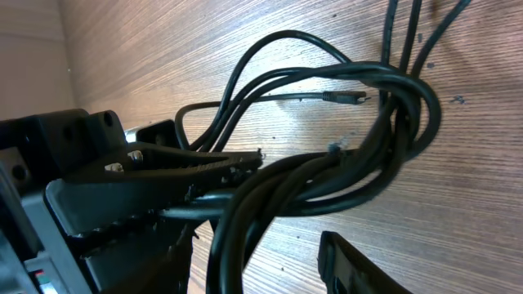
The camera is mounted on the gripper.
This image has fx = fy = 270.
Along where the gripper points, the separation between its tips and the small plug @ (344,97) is 6.3 inches.
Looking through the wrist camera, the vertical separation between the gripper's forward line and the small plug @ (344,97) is 0.5 inches up.
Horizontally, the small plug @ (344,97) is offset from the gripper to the right.
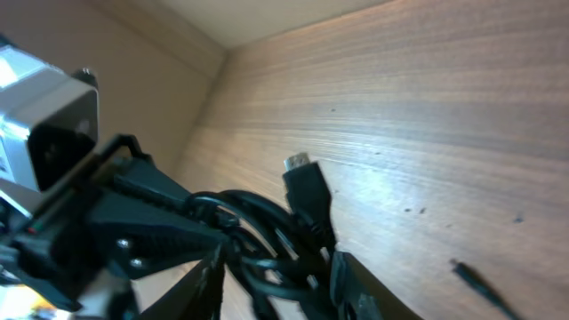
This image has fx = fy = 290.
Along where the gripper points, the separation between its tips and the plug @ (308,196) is 1.6 inches.
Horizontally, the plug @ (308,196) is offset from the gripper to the right.
